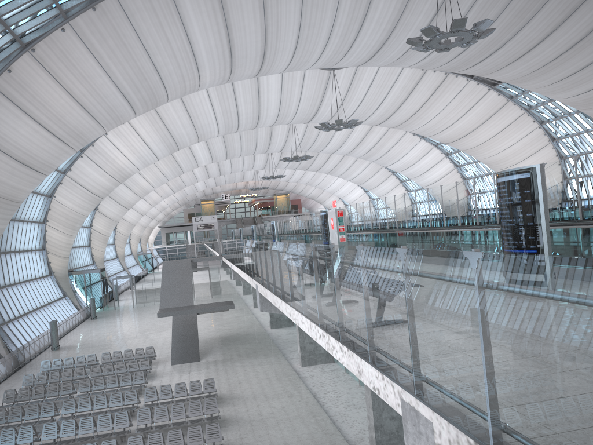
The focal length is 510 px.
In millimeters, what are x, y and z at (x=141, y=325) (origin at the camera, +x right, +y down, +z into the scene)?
(-11847, 7832, 39128)

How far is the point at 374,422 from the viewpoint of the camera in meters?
13.7

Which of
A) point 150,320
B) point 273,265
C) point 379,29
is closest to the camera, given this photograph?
point 273,265

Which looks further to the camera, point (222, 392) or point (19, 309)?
point (19, 309)

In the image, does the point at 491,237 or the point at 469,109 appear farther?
the point at 469,109

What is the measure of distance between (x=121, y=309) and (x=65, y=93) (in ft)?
95.5

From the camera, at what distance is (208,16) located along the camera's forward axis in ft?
83.1

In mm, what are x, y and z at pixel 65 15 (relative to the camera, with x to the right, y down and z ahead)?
(-9849, -8813, 21863)

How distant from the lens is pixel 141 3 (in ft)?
76.5

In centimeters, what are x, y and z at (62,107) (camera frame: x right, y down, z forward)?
(-1171, -576, 2574)

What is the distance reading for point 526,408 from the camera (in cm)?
237

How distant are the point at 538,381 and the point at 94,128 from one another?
2991 cm

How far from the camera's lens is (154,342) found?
31.9 metres

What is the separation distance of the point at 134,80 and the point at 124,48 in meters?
2.26

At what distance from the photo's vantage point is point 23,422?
19.1 meters

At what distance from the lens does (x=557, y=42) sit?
3164 cm

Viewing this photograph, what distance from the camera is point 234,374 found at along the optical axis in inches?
907

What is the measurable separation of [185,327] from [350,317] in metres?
25.6

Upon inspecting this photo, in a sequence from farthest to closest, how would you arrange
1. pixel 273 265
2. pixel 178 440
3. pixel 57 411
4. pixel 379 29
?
pixel 379 29, pixel 57 411, pixel 178 440, pixel 273 265

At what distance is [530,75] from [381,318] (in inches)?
1453

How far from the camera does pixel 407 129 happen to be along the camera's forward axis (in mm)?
54520

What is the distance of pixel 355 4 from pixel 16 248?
28737 millimetres

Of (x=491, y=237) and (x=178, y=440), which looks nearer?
(x=491, y=237)
